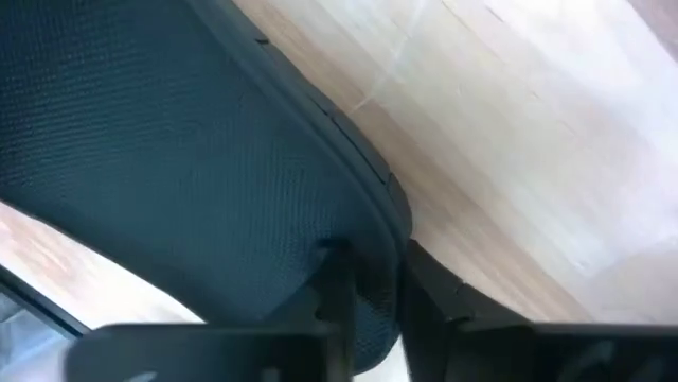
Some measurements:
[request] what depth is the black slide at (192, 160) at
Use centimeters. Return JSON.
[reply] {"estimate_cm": 11.0}
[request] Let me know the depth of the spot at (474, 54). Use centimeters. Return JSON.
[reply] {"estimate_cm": 7.3}
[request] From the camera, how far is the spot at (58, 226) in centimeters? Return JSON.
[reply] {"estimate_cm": 13.7}
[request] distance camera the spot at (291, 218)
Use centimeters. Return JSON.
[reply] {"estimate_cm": 11.0}
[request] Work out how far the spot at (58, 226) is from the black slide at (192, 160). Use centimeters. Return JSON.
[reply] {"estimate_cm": 7.5}
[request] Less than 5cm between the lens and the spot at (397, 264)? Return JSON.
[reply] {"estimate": false}
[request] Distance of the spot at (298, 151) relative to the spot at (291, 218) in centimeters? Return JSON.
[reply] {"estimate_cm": 2.3}
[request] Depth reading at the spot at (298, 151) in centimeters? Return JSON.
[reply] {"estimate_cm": 10.0}
